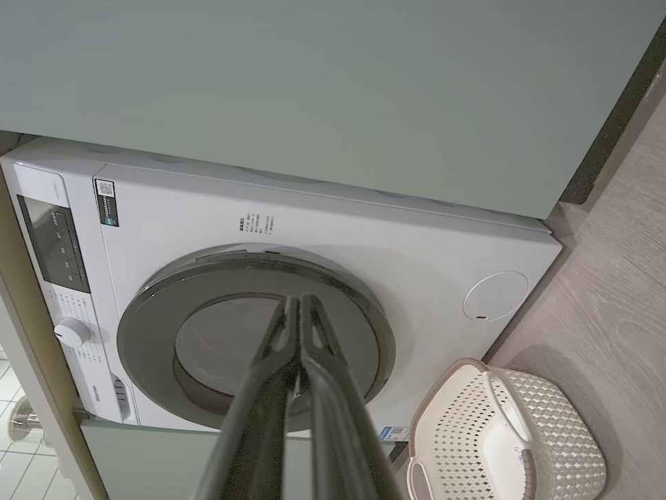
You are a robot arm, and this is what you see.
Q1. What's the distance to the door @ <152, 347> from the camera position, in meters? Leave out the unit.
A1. 0.549

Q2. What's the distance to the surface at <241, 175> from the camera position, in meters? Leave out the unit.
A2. 0.458

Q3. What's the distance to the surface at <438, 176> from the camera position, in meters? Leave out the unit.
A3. 0.470

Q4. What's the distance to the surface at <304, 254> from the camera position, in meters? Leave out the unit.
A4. 0.499

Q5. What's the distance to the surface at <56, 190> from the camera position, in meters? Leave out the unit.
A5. 0.419

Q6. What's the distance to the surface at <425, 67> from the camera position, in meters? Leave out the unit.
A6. 0.394

